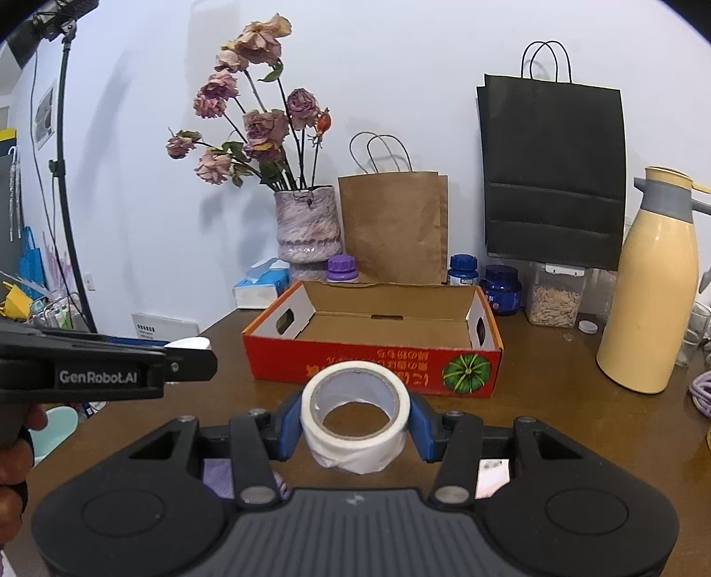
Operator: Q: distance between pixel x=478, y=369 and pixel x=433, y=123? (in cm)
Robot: 48.2 centimeters.
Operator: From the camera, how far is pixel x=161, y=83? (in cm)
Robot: 67.5 centimeters.
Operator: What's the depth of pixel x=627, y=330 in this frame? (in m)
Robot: 0.340 meters.
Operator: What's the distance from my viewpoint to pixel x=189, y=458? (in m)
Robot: 0.066 meters.
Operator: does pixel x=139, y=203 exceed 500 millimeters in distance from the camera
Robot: Yep.
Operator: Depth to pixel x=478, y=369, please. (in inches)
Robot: 14.3 inches.
